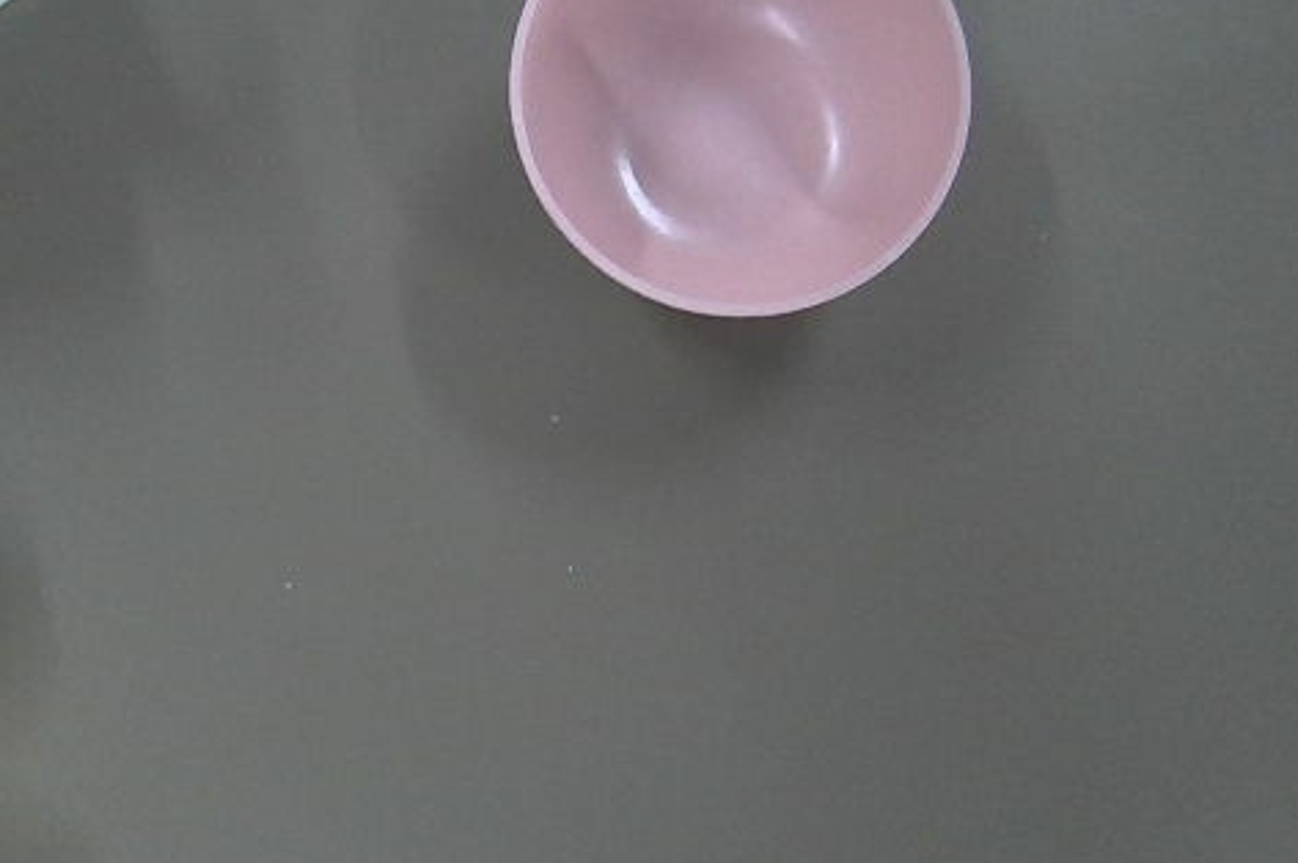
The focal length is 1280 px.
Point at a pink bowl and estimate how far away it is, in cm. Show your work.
Pixel: (738, 61)
Opposite edges: (510, 89), (969, 89)
Apparent span = 969 - 510 = 459 px
True span ≈ 13.9 cm
Distance = focal length · true span / apparent span = 1280 · 13.9 / 459 = 38.8 cm
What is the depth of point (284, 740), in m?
0.414
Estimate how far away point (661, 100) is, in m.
0.428
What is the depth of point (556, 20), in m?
0.396
